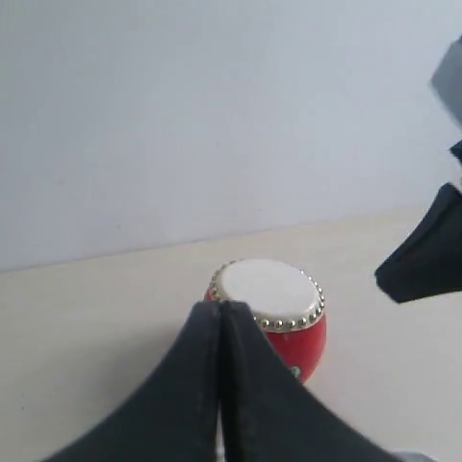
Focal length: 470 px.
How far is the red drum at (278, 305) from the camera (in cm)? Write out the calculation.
Physical size ≈ 13.0 cm
Edges: (229, 263), (324, 345)
Size in the image = √((324 − 229)² + (345 − 263)²) = 125 px
Depth = focal length × physical size / size in the image = 470 × 13.0 / 125 = 48.9 cm
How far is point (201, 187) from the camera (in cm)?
74.4
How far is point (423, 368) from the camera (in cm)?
56.3
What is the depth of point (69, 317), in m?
0.584
